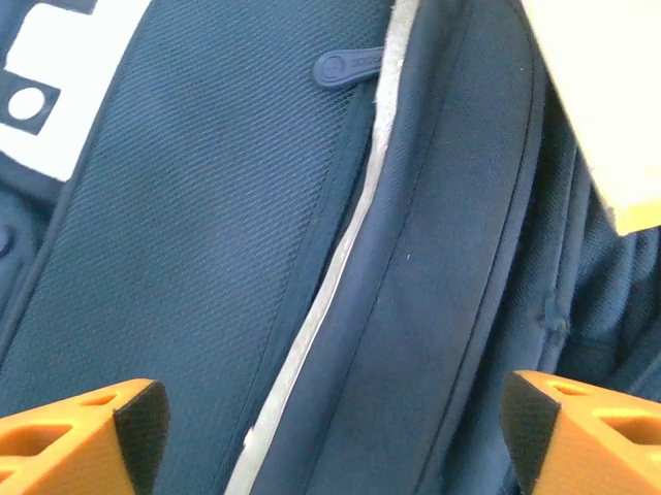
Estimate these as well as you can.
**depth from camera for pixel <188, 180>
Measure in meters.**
0.15 meters

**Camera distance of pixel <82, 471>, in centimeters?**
6 centimeters

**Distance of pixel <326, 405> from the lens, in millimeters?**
122 millimeters

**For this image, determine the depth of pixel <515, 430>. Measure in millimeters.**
87 millimeters

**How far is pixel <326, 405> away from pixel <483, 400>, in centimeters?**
5 centimeters

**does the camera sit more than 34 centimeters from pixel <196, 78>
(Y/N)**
N

